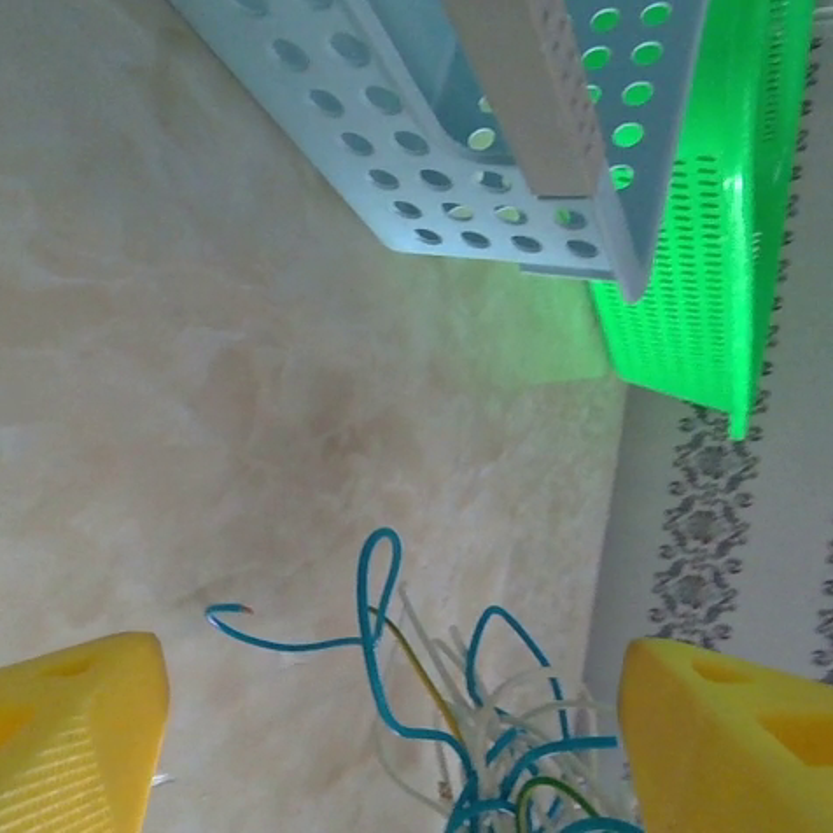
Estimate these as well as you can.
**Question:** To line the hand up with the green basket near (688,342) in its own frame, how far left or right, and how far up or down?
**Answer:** Move the gripper 7.0 inches right and 2.7 inches down.

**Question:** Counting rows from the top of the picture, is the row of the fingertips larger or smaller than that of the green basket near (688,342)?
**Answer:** The row number is larger for the fingertips.

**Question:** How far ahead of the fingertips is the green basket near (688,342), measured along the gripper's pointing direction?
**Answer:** 12.7 inches along the approach axis.

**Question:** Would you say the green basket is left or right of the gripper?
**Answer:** The green basket? right.

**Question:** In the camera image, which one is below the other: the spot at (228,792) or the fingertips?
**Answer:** The spot at (228,792) appears below the fingertips in the camera image.

